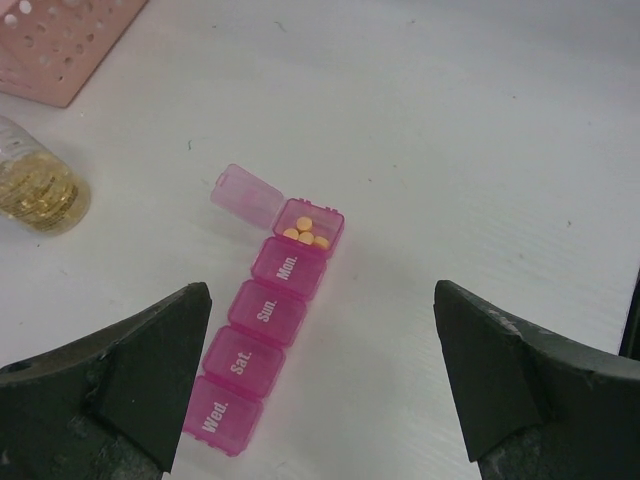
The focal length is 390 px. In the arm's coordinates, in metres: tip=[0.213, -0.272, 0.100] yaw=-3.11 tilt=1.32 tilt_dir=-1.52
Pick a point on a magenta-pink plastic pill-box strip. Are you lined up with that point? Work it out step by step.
Magenta-pink plastic pill-box strip: at (243, 362)
Spot straight below the gripper: (336, 335)
Error right in the image ~ -0.048 m
Error up in the image ~ -0.018 m
Image right, in the arm's axes = (cos(yaw), sin(yaw)) = (cos(-3.11), sin(-3.11)) = (-1.000, -0.032)
Image up, in the arm's axes = (-sin(yaw), cos(yaw)) = (0.032, -1.000)
Move = error right * image right + error up * image up = -0.048 * (-1.000, -0.032) + (-0.018) * (0.032, -1.000) = (0.047, 0.020) m
New position = tip + move = (0.213, -0.272) + (0.047, 0.020) = (0.260, -0.252) m
Distance to move = sqrt(0.047**2 + 0.020**2) = 0.051 m
Lined up (within 0.02 m)? 0.051 >= 0.02, so no
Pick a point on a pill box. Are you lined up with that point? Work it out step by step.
Pill box: at (221, 419)
Spot straight below the gripper: (336, 335)
Error right in the image ~ -0.056 m
Error up in the image ~ -0.044 m
Image right, in the arm's axes = (cos(yaw), sin(yaw)) = (cos(-3.11), sin(-3.11)) = (-1.000, -0.032)
Image up, in the arm's axes = (-sin(yaw), cos(yaw)) = (0.032, -1.000)
Move = error right * image right + error up * image up = -0.056 * (-1.000, -0.032) + (-0.044) * (0.032, -1.000) = (0.055, 0.046) m
New position = tip + move = (0.213, -0.272) + (0.055, 0.046) = (0.268, -0.226) m
Distance to move = sqrt(0.055**2 + 0.046**2) = 0.072 m
Lined up (within 0.02 m)? 0.072 >= 0.02, so no
